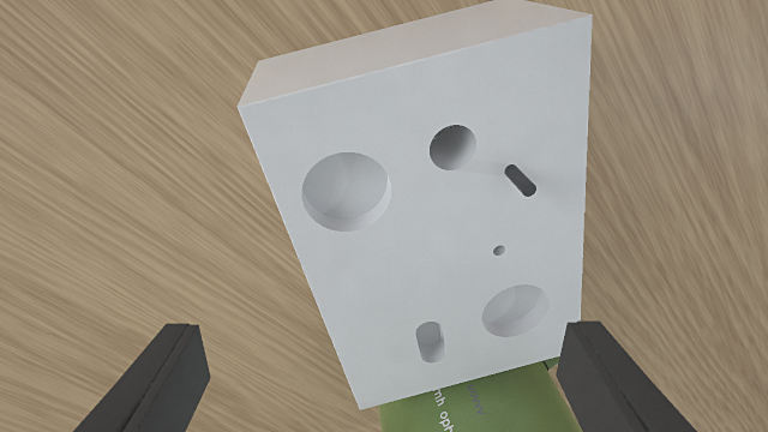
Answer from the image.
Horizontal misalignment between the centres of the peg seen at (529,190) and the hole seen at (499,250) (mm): 32
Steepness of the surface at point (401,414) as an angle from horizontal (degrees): 90
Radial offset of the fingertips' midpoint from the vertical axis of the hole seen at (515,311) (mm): 73
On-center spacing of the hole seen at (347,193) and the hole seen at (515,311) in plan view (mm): 88
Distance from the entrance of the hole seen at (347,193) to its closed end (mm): 8
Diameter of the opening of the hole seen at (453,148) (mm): 15
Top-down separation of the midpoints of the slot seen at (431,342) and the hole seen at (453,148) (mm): 85
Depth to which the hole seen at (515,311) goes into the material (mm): 8
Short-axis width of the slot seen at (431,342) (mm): 11
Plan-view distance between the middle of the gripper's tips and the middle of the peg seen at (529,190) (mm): 54
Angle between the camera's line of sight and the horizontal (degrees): 58
